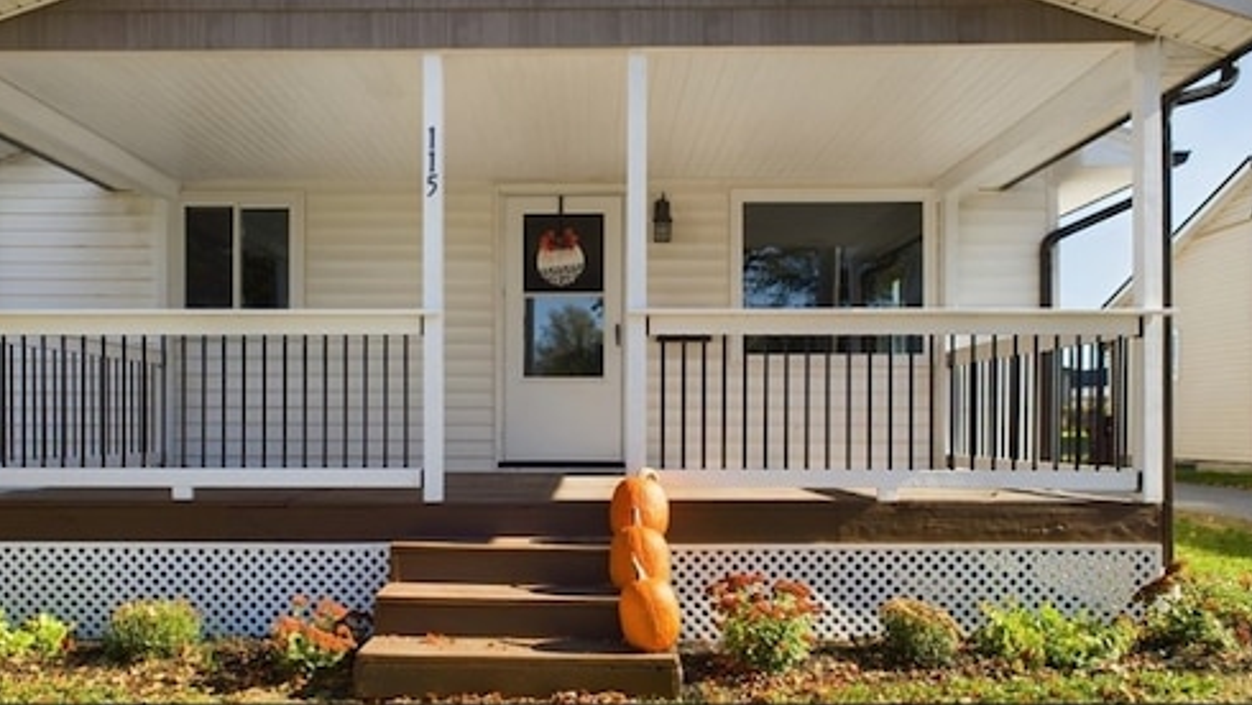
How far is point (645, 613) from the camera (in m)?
4.379
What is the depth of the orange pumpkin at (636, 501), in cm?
486.3
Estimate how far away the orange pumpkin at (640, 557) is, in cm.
463.7
